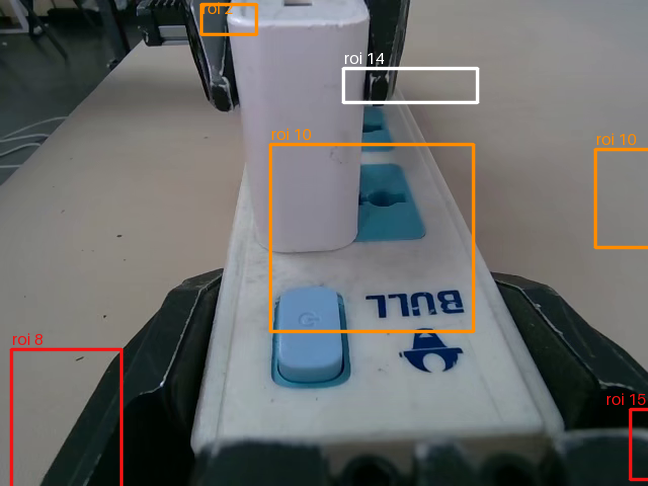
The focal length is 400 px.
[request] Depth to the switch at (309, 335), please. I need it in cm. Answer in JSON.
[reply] {"answer_cm": 6.8}
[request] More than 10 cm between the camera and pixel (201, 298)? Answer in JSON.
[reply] {"answer": false}
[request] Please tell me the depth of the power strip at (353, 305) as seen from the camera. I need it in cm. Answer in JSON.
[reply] {"answer_cm": 7.5}
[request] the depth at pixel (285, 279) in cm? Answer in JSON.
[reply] {"answer_cm": 8.0}
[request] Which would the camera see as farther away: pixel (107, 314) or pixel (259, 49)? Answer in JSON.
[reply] {"answer": "pixel (107, 314)"}
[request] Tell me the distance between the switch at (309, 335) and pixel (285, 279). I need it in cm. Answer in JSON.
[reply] {"answer_cm": 1.6}
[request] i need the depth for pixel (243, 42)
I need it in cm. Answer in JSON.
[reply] {"answer_cm": 6.4}
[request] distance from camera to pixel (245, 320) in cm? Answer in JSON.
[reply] {"answer_cm": 7.3}
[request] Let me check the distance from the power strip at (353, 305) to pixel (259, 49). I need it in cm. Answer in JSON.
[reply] {"answer_cm": 4.7}
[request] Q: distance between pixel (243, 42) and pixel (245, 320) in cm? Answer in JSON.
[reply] {"answer_cm": 4.7}
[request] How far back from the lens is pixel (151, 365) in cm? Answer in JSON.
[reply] {"answer_cm": 6.1}
